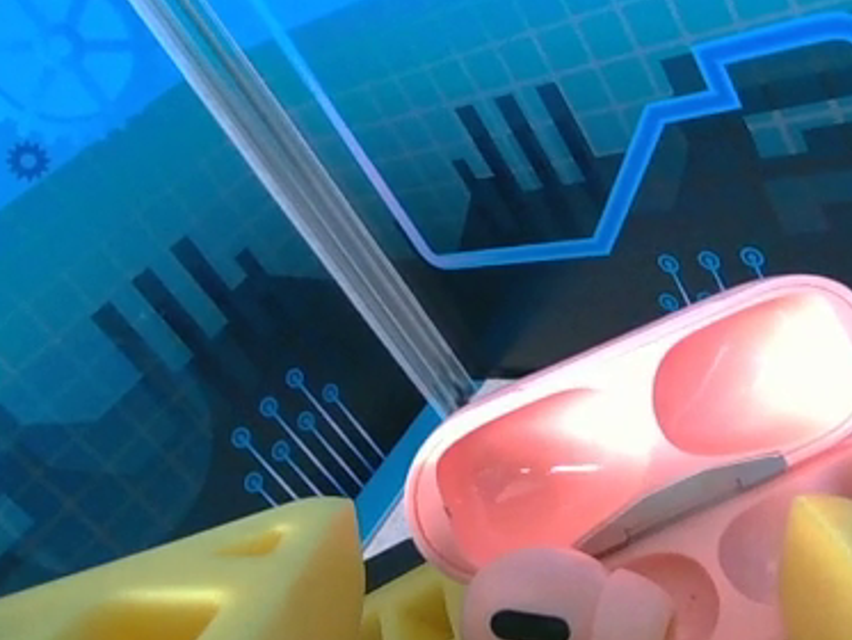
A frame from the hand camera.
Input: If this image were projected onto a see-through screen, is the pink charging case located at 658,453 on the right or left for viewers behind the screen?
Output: left
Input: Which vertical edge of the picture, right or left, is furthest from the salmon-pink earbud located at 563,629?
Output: left
